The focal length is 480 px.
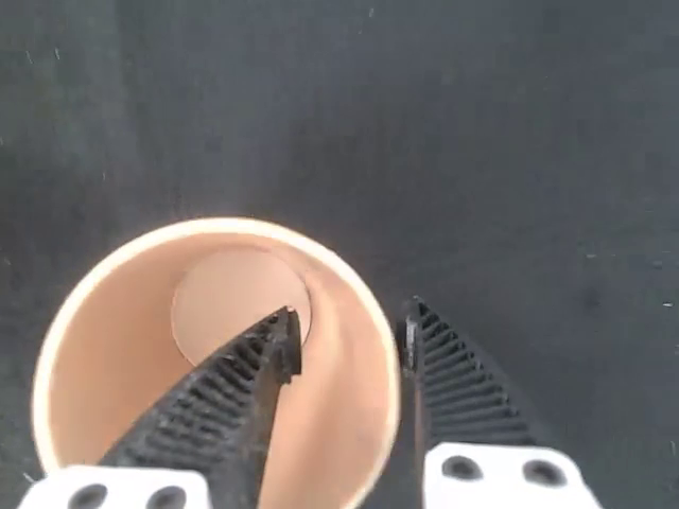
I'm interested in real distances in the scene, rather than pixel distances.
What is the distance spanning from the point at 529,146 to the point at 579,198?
34mm

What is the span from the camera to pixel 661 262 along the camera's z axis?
0.23m

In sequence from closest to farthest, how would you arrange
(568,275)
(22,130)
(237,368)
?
(237,368) → (22,130) → (568,275)

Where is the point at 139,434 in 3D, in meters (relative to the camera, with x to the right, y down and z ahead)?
(-0.034, 0.033, 0.086)

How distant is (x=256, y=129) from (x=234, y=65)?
0.03 metres

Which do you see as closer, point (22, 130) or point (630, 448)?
point (22, 130)

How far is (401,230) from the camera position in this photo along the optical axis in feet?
0.70

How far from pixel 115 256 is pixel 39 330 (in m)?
0.12

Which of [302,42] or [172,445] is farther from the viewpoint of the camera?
[302,42]

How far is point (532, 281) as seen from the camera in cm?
22.2

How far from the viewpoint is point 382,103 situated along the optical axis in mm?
205

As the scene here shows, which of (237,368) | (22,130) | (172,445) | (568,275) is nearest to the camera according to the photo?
(172,445)

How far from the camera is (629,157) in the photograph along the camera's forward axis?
220 millimetres

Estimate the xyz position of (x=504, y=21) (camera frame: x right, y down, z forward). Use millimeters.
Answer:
(73, -96, 206)

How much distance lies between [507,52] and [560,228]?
81 millimetres

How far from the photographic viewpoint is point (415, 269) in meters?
0.21

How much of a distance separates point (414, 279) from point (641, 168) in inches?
4.58

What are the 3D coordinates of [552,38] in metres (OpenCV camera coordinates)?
(0.095, -0.090, 0.209)

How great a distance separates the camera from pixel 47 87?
0.620 ft

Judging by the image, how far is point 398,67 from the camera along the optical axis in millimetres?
204

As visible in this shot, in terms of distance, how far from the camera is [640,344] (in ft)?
0.76

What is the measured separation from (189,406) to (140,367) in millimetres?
77

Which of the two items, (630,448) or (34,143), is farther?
(630,448)
